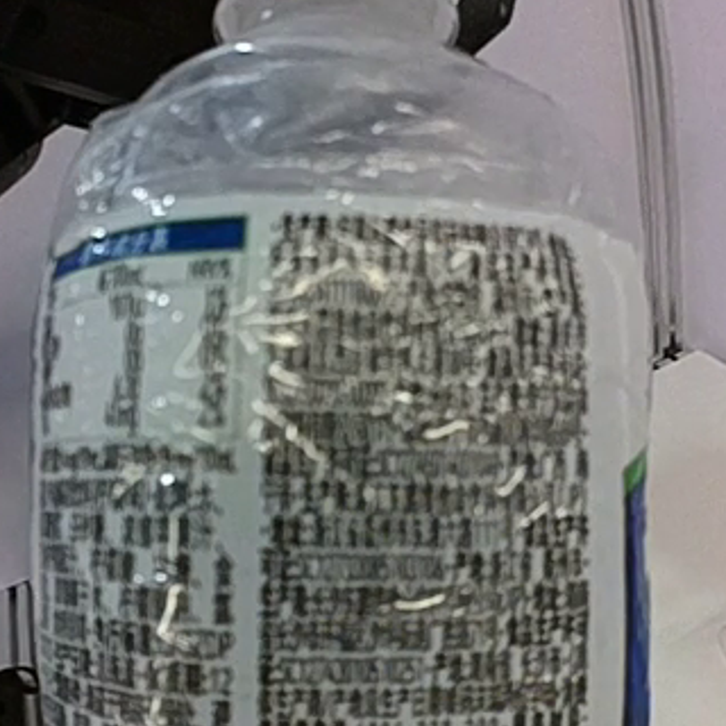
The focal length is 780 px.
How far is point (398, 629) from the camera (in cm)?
5.5
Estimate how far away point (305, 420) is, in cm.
5.7
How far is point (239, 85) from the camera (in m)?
0.067
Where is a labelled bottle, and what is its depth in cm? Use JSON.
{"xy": [345, 334], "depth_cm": 5.8}
